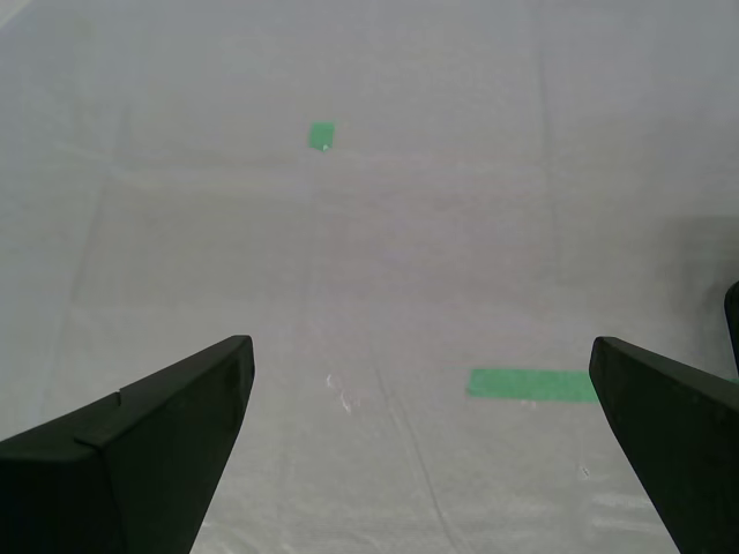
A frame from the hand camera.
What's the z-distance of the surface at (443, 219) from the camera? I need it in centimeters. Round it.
32 cm
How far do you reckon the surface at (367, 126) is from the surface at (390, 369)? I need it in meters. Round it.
0.19 m
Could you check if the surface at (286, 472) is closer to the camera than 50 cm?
yep
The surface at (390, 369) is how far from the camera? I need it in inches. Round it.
11 in
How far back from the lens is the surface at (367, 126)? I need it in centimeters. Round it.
35 cm
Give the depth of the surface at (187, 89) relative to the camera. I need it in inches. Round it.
15 in
